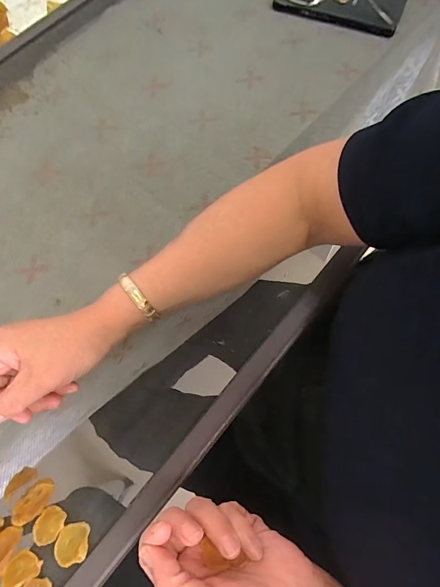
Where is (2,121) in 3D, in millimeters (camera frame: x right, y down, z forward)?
(-264, -205, 473)

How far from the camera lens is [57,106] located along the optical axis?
48.0 cm

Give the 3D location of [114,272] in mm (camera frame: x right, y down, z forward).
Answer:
(-108, -19, 381)

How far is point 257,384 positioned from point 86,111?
1.258 feet

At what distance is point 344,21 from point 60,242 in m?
0.455

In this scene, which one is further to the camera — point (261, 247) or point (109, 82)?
point (109, 82)

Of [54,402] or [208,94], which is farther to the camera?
[208,94]

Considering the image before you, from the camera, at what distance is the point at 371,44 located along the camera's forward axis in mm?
502

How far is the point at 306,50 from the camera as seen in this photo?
500 mm

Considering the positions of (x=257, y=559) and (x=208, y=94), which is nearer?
(x=257, y=559)

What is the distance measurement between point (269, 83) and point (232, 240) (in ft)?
0.882

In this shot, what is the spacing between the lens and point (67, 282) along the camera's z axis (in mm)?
381

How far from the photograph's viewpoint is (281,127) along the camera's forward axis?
0.457 metres

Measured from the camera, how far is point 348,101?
481 millimetres

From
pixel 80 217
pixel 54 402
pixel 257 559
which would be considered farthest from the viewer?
pixel 80 217

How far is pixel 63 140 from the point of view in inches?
17.97

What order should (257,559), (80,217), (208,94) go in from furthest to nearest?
(208,94)
(80,217)
(257,559)

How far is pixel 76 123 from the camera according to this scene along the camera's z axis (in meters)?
0.465

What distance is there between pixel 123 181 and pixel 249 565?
38.6 centimetres

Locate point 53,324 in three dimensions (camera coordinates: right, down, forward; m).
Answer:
(-0.136, 0.027, 0.302)

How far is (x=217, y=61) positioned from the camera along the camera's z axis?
49.3cm

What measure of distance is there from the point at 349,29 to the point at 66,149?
0.388 m

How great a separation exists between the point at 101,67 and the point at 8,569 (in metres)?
0.558
